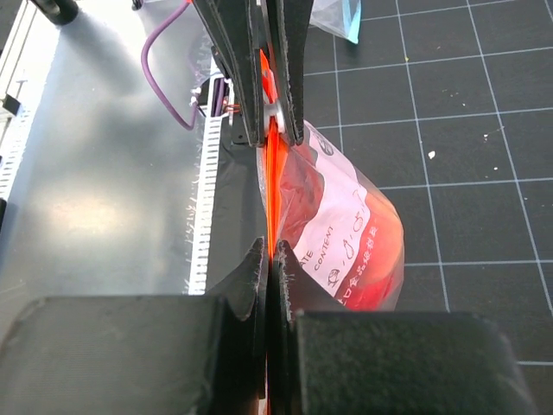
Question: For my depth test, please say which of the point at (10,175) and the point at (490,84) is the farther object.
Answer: The point at (10,175).

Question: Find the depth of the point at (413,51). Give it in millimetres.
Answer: Approximately 527mm.

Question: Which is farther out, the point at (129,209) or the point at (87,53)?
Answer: The point at (87,53).

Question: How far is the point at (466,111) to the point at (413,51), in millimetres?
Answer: Approximately 132mm.

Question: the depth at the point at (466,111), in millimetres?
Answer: Approximately 476mm.

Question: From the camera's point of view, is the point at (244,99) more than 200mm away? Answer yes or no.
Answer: No.

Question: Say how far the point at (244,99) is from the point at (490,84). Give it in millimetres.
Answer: Approximately 499mm.

